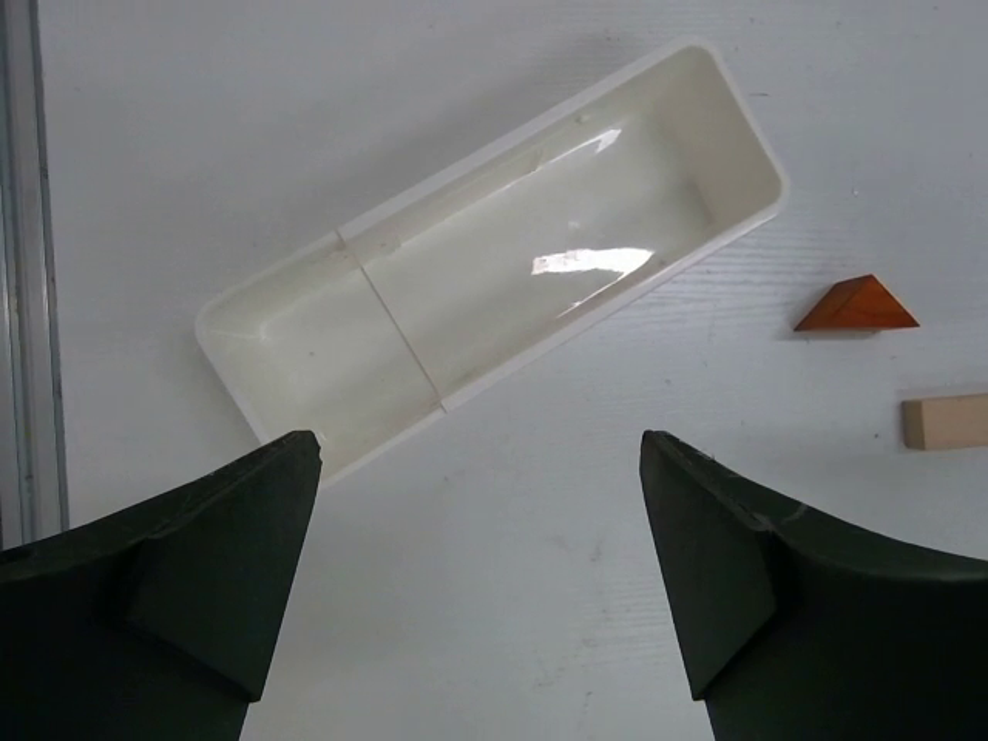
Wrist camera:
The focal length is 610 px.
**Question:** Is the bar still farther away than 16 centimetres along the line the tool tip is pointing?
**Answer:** No

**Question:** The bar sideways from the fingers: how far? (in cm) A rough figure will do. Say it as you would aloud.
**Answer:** Right by twenty-seven centimetres

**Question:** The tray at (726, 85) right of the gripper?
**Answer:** Yes

